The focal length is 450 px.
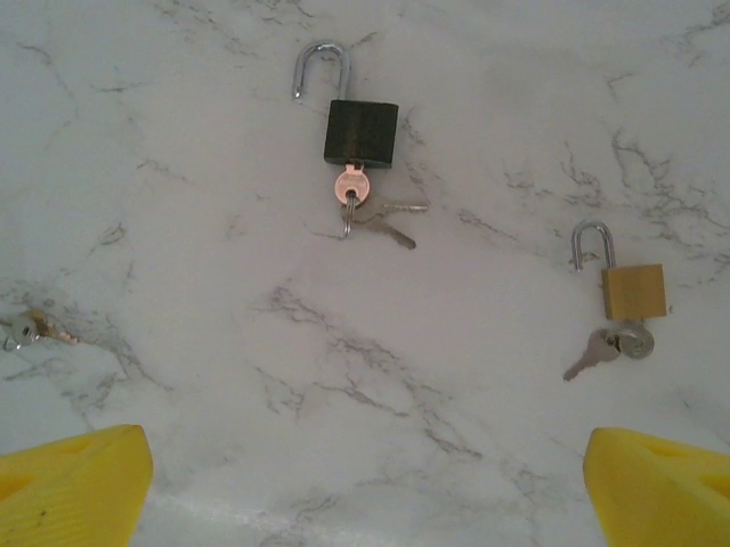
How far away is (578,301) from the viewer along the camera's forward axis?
8.39 inches

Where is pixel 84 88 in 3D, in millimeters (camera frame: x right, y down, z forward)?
(-136, -92, 216)

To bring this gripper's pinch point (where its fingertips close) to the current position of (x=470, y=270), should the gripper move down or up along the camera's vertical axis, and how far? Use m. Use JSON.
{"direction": "up", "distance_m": 0.039}

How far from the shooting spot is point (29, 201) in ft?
0.703

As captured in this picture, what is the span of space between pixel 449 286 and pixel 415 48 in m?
0.117

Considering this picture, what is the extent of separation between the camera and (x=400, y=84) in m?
0.217

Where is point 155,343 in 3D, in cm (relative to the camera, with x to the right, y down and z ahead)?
(-9.9, 3.2, 21.2)

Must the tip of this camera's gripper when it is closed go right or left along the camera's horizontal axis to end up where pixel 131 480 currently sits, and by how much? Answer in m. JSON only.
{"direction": "left", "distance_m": 0.047}

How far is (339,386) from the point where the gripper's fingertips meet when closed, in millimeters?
120

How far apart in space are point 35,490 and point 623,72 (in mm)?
266

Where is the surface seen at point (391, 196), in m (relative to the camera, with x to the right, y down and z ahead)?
(0.013, -0.039, 0.215)

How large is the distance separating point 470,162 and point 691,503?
17.4 cm

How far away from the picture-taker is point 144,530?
0.208 meters

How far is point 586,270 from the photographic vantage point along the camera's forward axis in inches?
8.41

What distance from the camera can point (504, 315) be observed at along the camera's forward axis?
0.699ft

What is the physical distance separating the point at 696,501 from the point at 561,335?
0.156 meters

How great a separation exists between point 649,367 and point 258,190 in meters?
0.205

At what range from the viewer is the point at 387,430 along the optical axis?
0.211m

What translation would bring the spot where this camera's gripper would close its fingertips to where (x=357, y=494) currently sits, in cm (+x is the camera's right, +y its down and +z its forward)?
(-0.4, 6.6, 11.7)

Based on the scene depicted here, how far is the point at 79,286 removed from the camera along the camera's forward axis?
0.213 meters

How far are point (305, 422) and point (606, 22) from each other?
243 mm

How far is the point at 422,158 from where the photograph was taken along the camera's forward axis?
0.215 metres
